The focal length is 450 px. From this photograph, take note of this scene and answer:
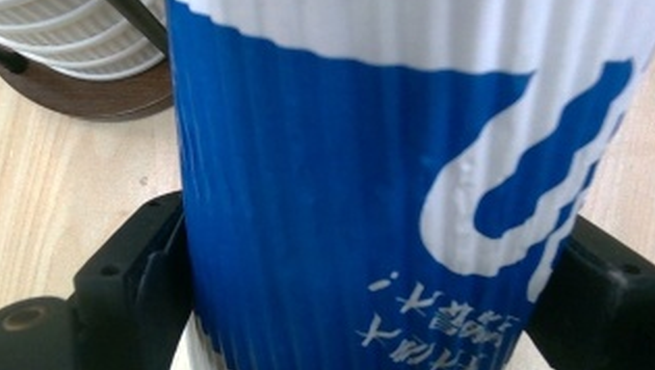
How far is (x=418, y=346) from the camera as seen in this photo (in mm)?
65

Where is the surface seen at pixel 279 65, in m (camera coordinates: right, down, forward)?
(-0.005, -0.013, 0.048)

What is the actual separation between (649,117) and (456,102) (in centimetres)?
17.5

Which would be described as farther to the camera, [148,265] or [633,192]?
[633,192]

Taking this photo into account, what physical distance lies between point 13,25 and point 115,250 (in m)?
0.087

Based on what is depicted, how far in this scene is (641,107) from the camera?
182mm

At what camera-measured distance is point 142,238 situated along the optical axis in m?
0.077

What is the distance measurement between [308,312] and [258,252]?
0.44 inches

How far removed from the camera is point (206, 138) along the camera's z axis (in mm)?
58

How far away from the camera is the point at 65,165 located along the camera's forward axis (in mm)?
175

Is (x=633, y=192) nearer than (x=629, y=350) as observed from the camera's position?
No

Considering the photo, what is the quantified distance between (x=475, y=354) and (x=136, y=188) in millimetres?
146

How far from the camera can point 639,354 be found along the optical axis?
6.3 centimetres

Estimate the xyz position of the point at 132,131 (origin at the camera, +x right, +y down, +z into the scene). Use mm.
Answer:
(-78, -21, 176)

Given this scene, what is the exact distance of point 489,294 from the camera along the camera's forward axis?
0.064 meters

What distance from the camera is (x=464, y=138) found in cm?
5.0

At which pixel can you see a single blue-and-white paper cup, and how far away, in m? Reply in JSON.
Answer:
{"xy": [383, 198], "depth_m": 0.053}

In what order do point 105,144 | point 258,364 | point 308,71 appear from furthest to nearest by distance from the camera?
point 105,144 → point 258,364 → point 308,71
